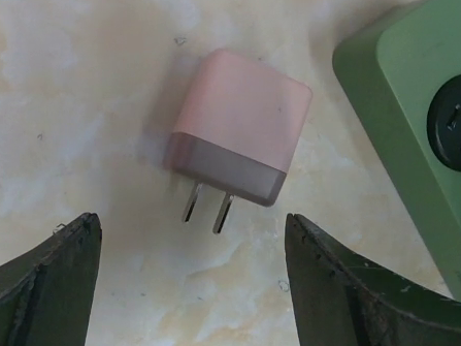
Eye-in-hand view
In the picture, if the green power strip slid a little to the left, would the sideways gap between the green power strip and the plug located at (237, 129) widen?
No
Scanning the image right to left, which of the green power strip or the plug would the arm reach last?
The plug
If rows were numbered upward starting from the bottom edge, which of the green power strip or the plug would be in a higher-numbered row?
The green power strip
